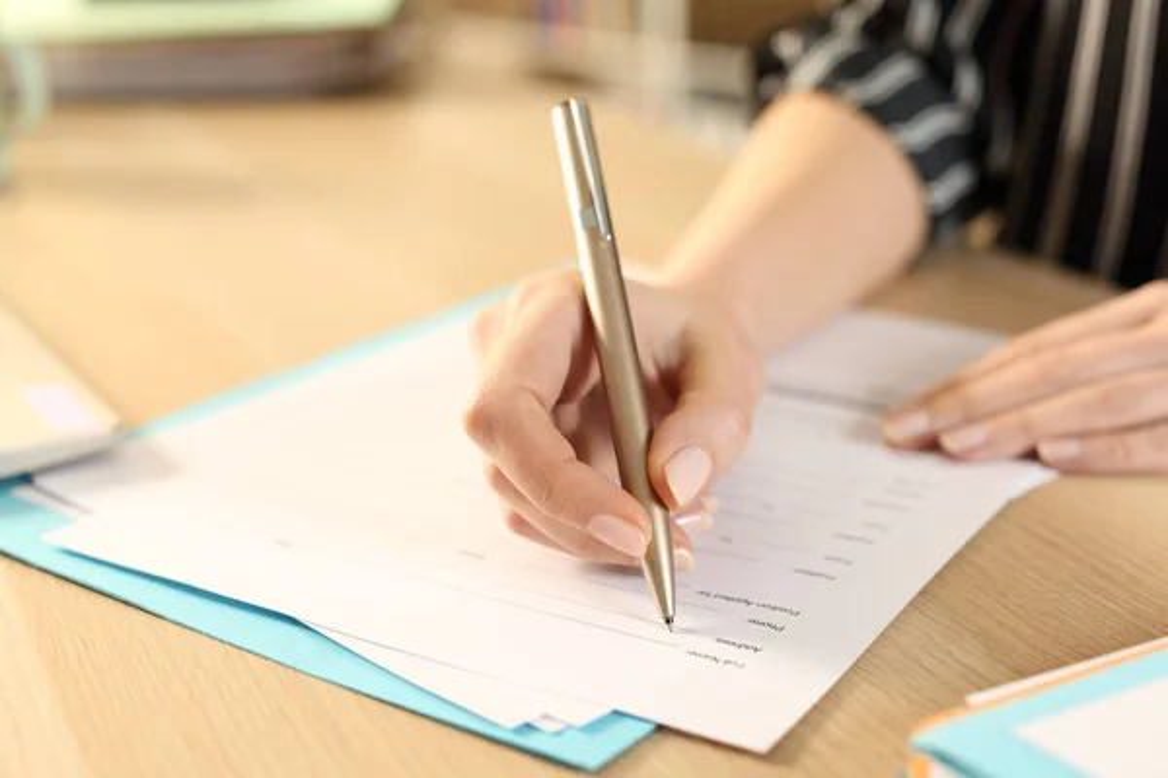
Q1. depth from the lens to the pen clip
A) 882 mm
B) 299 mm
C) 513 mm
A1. C

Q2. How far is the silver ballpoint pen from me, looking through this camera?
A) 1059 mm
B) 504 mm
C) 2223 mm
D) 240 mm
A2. B

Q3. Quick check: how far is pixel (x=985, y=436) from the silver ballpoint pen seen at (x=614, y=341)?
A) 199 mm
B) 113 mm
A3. B

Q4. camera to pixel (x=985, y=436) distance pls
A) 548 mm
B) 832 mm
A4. A

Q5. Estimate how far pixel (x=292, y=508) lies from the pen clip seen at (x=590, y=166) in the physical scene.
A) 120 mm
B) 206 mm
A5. A

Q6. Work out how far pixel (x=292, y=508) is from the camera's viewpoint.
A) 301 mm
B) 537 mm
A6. B

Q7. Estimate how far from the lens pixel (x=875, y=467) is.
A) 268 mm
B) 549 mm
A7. B

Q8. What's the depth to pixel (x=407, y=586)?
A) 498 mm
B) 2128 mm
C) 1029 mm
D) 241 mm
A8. A

